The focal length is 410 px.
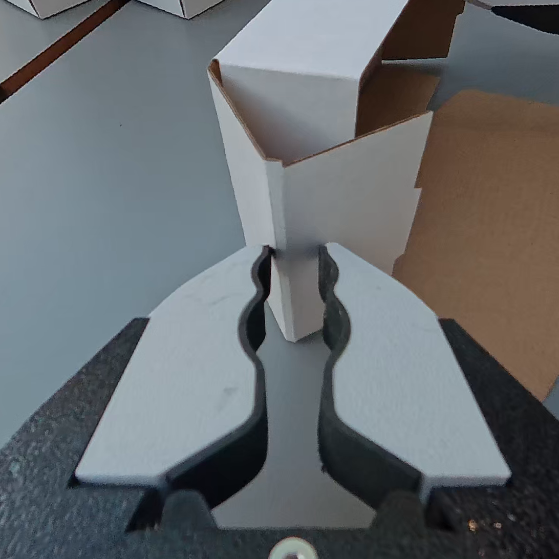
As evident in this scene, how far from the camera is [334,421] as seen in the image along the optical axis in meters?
0.070

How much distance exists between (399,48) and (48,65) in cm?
29.5

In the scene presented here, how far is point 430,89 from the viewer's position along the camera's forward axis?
29.3 centimetres

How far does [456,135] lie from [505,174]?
0.043 metres

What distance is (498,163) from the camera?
0.811 ft

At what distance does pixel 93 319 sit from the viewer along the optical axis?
0.207m

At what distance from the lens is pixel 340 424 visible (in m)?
0.069

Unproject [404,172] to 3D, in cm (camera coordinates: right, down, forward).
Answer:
(4.2, -3.6, 13.7)

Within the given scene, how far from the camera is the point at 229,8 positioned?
0.385 meters

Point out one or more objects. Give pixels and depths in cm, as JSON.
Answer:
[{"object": "part-folded cardboard box", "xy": [310, 15], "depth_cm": 14.2}, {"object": "grey table", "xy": [18, 270], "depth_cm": 22.8}]

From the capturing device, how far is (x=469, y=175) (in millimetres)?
243

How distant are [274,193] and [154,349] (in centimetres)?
5.7

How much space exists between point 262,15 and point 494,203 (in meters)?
0.161

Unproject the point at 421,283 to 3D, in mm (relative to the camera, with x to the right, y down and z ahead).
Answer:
(71, 2, 203)

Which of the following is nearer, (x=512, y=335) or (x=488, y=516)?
(x=488, y=516)

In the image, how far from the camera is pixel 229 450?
0.068 meters
